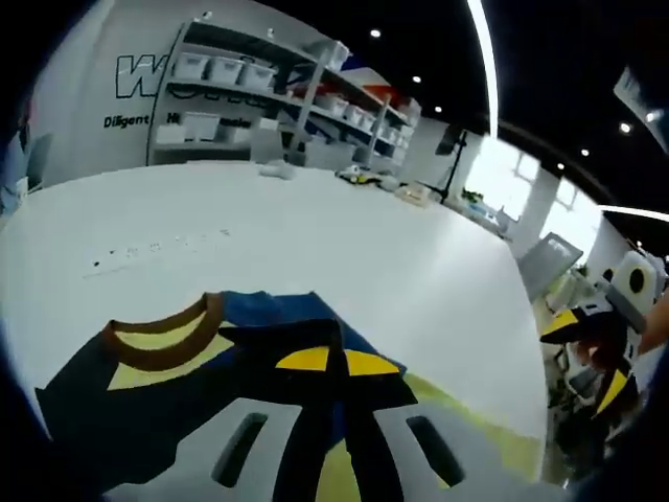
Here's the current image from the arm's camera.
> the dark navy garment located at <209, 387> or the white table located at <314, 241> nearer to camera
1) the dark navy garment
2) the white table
1
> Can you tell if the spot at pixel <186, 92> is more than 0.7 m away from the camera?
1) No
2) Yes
2
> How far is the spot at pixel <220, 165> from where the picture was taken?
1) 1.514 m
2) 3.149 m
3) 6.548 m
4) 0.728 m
4
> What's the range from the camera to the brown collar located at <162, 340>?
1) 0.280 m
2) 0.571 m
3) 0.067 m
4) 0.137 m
4
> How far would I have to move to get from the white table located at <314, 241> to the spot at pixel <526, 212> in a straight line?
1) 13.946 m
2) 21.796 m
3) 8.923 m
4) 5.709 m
4
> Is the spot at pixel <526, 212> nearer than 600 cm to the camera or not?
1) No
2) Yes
2
